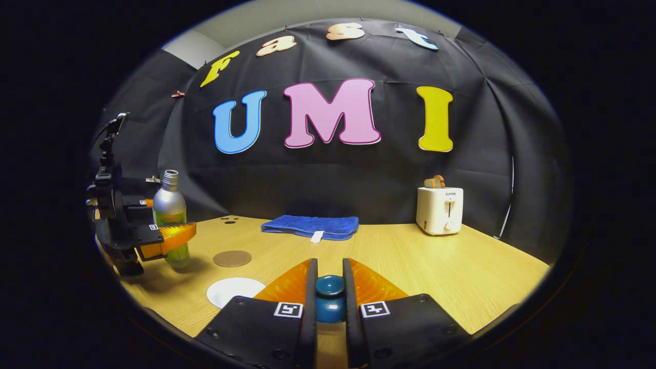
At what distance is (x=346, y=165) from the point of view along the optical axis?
64.0cm

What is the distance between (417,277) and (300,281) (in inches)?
10.23

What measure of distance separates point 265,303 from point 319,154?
2.045 feet

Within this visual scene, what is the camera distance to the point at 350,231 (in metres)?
0.541

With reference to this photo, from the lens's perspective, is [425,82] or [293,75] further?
[293,75]

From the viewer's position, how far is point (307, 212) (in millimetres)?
725

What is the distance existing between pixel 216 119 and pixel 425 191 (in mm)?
1050

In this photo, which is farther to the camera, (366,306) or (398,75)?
(398,75)

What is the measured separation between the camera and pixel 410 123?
53.8 cm

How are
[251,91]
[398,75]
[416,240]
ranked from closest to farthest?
[416,240]
[398,75]
[251,91]

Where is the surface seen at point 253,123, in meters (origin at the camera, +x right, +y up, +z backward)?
(-0.343, 0.337, -0.636)

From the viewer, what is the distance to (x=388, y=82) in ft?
1.663

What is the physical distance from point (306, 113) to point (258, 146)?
0.272 meters

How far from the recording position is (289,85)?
576 millimetres

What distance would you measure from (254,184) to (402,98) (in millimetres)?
785

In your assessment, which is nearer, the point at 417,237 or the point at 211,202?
the point at 417,237

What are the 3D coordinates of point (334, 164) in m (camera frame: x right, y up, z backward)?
(0.021, 0.110, -0.646)

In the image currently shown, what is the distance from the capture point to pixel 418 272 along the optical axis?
25.2 cm

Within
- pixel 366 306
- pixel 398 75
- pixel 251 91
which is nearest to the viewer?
pixel 366 306

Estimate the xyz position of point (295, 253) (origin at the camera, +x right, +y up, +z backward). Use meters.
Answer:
(-0.090, -0.198, -0.402)

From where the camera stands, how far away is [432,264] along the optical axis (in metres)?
0.274

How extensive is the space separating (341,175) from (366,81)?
0.464 meters

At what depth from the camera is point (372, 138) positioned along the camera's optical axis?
1.924ft
